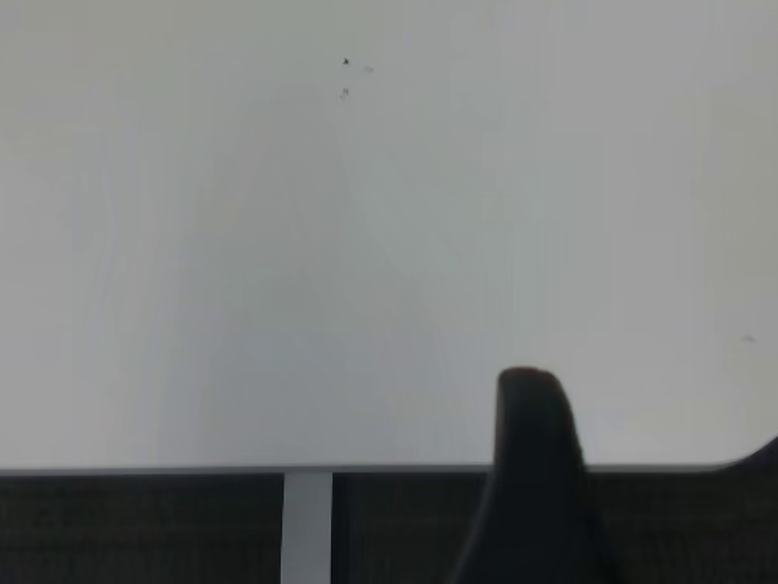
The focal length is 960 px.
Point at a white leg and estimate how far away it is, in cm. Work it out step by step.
Location: (305, 561)
Edge pixels: (283, 527), (330, 528)
Size in the image = sqrt((330 - 283)**2 + (528 - 527)**2) = 47 px
Real size ~ 6.0 cm
Distance from the camera = focal length * real size / size in the image = 960 * 6.0 / 47 = 122.6 cm
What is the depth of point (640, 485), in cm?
125.5
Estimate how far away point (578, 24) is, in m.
0.56
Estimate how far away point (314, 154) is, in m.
0.53
